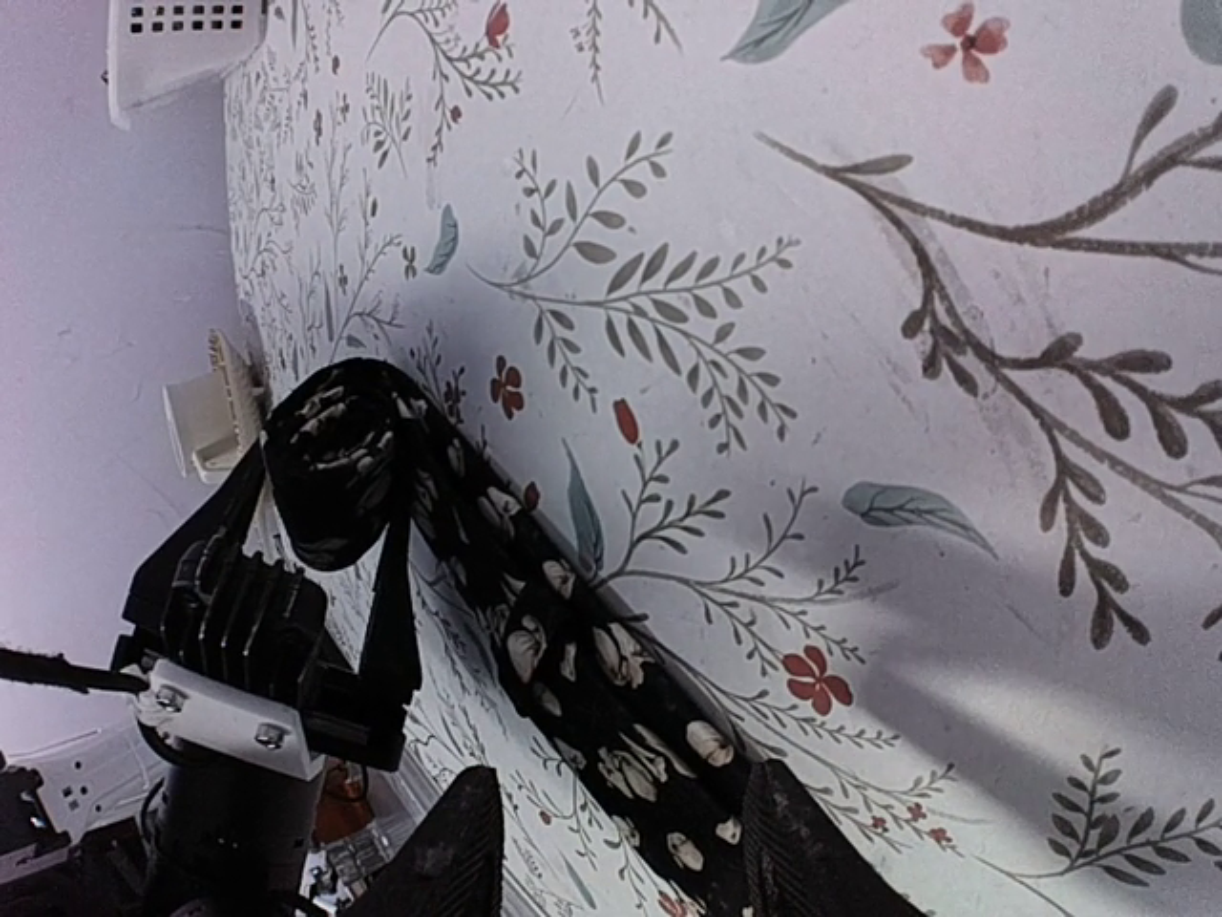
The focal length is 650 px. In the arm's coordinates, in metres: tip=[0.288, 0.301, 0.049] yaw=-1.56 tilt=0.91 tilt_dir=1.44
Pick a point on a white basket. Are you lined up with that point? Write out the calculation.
White basket: pixel (167, 46)
Where the gripper would land if it went straight down: (778, 687)
Error right in the image ≈ -0.379 m
Error up in the image ≈ 0.231 m
Image right, in the arm's axes = (cos(yaw), sin(yaw)) = (cos(-1.56), sin(-1.56)) = (0.011, -1.000)
Image up, in the arm's axes = (-sin(yaw), cos(yaw)) = (1.000, 0.011)
Move = error right × image right + error up × image up = -0.379 × (0.011, -1.000) + 0.231 × (1.000, 0.011) = (0.227, 0.382) m
Goal = tip + move = (0.288, 0.301) + (0.227, 0.382) = (0.515, 0.683) m
Length of the move = √(0.227² + 0.382²) = 0.444 m
Lined up (within 0.02 m)? 0.444 ≥ 0.02, so no
